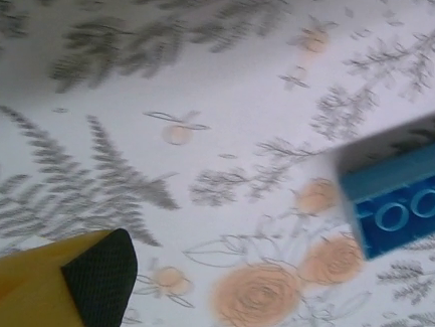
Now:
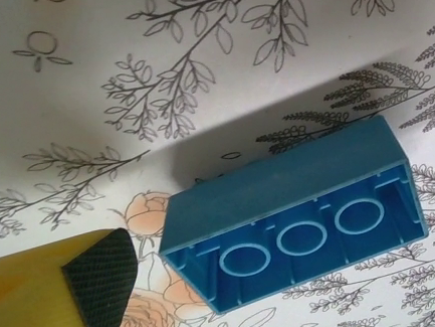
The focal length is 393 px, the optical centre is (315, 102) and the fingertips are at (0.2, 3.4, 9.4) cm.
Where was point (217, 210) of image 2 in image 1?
[380, 180]
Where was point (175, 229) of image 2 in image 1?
[359, 188]
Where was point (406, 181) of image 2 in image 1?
out of view
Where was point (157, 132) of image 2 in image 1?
[338, 135]
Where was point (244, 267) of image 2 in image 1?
[391, 223]
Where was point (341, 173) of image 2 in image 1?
out of view
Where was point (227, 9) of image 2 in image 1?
[395, 64]
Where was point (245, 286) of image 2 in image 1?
[387, 239]
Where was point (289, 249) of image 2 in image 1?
[419, 211]
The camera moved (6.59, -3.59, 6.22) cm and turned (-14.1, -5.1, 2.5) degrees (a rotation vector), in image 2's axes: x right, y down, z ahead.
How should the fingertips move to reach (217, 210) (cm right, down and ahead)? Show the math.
In image 1: (380, 180)
Lens distortion: small
With the camera's turn undone = (380, 180) rotated by (14.1, 5.1, -2.5) degrees = (417, 79)
Disparity in x = 417 - 217 = 200 px
Pixels from centre = 417 - 315 = 102 px
Depth = (focal length × move right - pixels from centre × move ahead) / disparity = (393 × 6.59 - 102 × 6.22) / 200 = (2589.87 - 634.44) / 200 = 1955.43 / 200 = 9.8 cm
Right of the camera = (x - centre x) × depth / focal length = (217 - 315) × 9.8 / 393 = -2.4 cm
Down from the camera = (y - centre y) × depth / focal length = (210 - 102) × 9.8 / 393 = 2.7 cm
From the fingertips = (right, down, depth) - fingertips = (-2.4, 2.7, 9.8) - (0.2, 3.4, 9.4) = (-2.6, -0.7, 0.4) cm
Between the fingers? maybe
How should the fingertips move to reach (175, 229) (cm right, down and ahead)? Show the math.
In image 1: (359, 188)
Lens distortion: small
With the camera's turn undone = (359, 188) rotated by (14.1, 5.1, -2.5) degrees = (395, 88)
Disparity in x = 395 - 175 = 220 px
Pixels from centre = 395 - 315 = 80 px
Depth = (focal length × move right - pixels from centre × move ahead) / disparity = (393 × 6.59 - 80 × 6.22) / 220 = (2589.87 - 497.6) / 220 = 2092.27 / 220 = 9.5 cm
Right of the camera = (x - centre x) × depth / focal length = (175 - 315) × 9.5 / 393 = -3.4 cm
Down from the camera = (y - centre y) × depth / focal length = (229 - 102) × 9.5 / 393 = 3.1 cm
From the fingertips = (right, down, depth) - fingertips = (-3.4, 3.1, 9.5) - (0.2, 3.4, 9.4) = (-3.6, -0.3, 0.1) cm
Between the fingers? maybe
